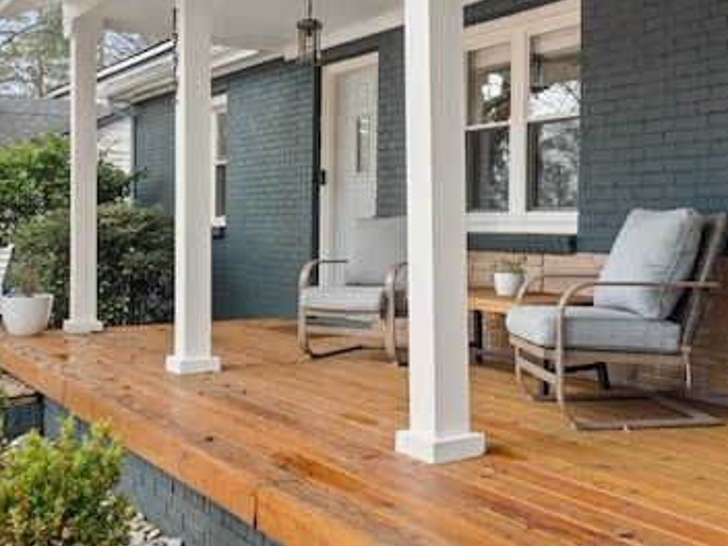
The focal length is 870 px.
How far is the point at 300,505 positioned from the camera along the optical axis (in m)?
2.45

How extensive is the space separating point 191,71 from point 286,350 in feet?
6.19

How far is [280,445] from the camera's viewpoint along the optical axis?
10.3ft

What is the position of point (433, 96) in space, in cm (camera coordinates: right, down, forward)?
(23, -58, 286)

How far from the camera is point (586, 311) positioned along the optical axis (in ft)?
11.9

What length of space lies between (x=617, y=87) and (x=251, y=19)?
3.10 m

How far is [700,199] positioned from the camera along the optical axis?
4.10 m

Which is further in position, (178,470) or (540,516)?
(178,470)

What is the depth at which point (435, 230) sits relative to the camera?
288 centimetres

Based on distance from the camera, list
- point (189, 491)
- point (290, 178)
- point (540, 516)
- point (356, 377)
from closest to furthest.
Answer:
1. point (540, 516)
2. point (189, 491)
3. point (356, 377)
4. point (290, 178)

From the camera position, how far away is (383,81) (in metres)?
6.42

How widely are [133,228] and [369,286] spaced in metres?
3.88

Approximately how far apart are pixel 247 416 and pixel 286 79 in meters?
4.55

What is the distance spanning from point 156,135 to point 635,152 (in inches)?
272

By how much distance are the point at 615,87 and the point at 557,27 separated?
0.72m

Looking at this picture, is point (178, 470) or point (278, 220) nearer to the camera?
point (178, 470)

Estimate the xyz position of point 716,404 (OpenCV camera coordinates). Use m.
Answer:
(1.68, 0.62, 4.06)

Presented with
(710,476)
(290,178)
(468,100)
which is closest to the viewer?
(710,476)

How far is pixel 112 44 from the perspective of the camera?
17740mm

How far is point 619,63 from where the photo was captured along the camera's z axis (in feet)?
14.8

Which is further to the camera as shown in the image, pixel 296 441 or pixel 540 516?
pixel 296 441

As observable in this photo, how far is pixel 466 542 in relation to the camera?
84.3 inches

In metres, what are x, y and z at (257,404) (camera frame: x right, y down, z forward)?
(-0.47, 0.58, 3.89)
